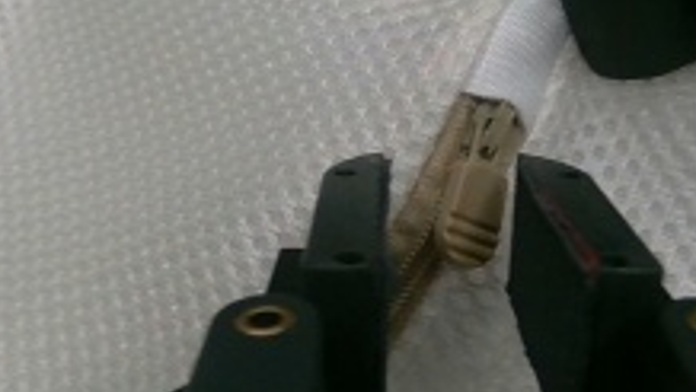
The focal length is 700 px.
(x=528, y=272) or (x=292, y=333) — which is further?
(x=528, y=272)

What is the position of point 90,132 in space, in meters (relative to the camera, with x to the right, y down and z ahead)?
(-0.062, -0.016, 0.171)

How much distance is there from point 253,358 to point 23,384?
0.297ft

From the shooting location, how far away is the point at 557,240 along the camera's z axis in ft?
0.266

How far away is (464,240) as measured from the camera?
10.7 centimetres

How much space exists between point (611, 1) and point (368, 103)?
0.052 metres

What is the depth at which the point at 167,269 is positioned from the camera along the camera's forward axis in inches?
5.89

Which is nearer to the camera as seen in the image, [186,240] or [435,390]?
[435,390]

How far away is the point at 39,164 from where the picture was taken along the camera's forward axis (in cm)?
16.7

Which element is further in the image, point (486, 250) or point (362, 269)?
point (486, 250)

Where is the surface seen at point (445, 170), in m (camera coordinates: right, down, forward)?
(0.016, -0.004, 0.113)

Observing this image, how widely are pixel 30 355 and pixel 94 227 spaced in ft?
0.099

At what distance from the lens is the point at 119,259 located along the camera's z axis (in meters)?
0.153

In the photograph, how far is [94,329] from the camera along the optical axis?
0.473 feet

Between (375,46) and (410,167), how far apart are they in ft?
0.099

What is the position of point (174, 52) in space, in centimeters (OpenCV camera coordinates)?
(-4.2, -3.5, 17.0)

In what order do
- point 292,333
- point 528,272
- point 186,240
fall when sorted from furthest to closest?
point 186,240, point 528,272, point 292,333

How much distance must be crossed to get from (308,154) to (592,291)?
85 millimetres

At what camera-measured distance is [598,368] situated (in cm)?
7.3

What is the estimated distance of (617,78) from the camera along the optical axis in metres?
0.127

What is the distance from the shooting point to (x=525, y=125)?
0.134 m

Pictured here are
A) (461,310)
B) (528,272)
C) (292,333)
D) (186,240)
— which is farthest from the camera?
(186,240)
